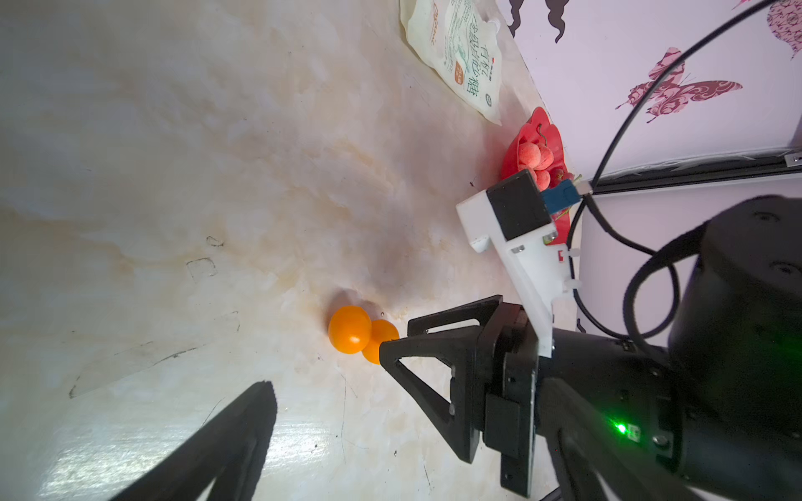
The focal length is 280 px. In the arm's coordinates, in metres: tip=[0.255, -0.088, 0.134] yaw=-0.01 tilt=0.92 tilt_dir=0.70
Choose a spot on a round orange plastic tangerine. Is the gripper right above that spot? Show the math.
Round orange plastic tangerine: pixel (349, 326)
Going straight down, the gripper lands at: (264, 334)
Gap right in the picture ≈ 0.049 m
Gap up in the picture ≈ 0.001 m
Picture right, in the arm's axes = (cos(yaw), sin(yaw)) = (cos(-0.01), sin(-0.01)) = (1.000, -0.010)
Picture up, in the arm's axes = (-sin(yaw), cos(yaw)) = (0.010, 1.000)
Move = gap right * picture right + gap up * picture up = 0.049 * (1.000, -0.010) + 0.001 * (0.010, 1.000) = (0.049, 0.001) m
Goal = tip + move = (0.255, -0.088) + (0.049, 0.001) = (0.304, -0.087) m
Distance to move = sqrt(0.049^2 + 0.001^2) = 0.049 m
Lined up (within 0.02 m)? 0.049 >= 0.02, so no
